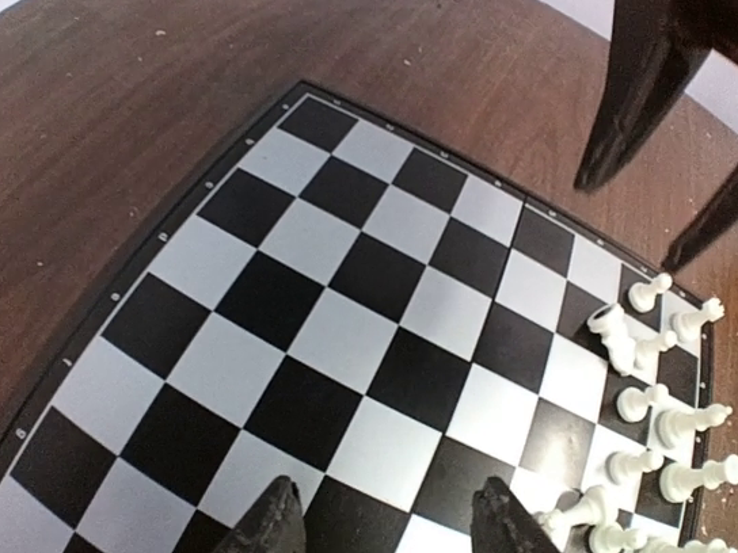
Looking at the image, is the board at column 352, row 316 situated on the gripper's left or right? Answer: left
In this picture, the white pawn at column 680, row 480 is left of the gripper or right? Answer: right
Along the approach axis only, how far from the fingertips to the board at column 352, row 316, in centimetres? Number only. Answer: 8.6
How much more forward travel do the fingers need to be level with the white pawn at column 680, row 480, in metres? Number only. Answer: 0.041
